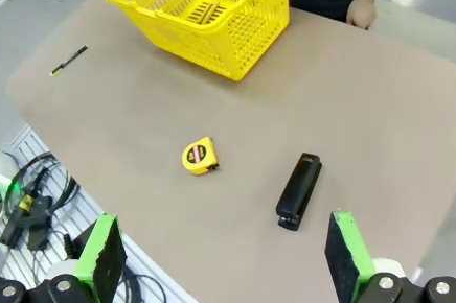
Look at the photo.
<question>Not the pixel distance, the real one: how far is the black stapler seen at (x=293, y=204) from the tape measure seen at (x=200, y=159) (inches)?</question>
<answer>about 8 in</answer>
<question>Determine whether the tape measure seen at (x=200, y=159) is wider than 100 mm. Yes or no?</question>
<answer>no</answer>
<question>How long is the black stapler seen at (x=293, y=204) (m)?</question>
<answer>about 0.12 m</answer>
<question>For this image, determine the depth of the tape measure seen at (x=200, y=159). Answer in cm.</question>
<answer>about 66 cm</answer>
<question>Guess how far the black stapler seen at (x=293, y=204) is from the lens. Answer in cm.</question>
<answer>about 54 cm</answer>
